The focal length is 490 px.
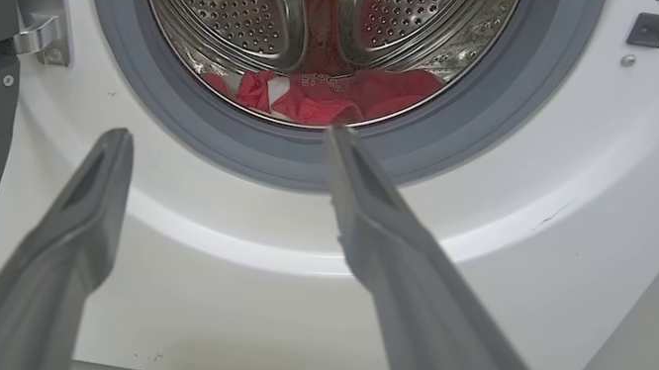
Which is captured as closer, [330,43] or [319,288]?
[319,288]

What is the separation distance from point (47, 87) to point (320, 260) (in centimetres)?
28.1

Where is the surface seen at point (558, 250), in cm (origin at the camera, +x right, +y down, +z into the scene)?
(18.3, 5.1, 44.8)

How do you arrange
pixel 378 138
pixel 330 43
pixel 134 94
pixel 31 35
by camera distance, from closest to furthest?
pixel 31 35
pixel 134 94
pixel 378 138
pixel 330 43

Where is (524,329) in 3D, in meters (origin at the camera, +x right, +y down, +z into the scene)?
(0.177, 0.132, 0.514)

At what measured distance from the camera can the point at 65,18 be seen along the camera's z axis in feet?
1.04

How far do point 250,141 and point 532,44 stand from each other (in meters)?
0.22

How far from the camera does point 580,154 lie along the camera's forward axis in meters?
0.41

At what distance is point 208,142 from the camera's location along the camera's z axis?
0.39 meters

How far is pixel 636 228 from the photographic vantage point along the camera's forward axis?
0.43m

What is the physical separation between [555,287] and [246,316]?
0.915 ft

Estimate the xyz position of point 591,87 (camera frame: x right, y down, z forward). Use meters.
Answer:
(0.184, -0.070, 0.376)

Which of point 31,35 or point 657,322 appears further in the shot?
point 657,322

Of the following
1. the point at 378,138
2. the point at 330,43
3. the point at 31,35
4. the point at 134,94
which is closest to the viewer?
the point at 31,35

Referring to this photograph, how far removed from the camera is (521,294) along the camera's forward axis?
0.48 m

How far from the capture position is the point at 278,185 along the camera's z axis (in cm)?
42.1

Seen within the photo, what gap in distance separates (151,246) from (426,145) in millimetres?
254

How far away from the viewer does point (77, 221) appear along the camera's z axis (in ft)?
0.26

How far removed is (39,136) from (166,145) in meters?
0.10

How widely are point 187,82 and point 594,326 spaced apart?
17.10 inches

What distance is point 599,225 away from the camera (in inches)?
16.95

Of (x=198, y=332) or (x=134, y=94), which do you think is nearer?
(x=134, y=94)

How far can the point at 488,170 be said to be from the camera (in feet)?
1.38
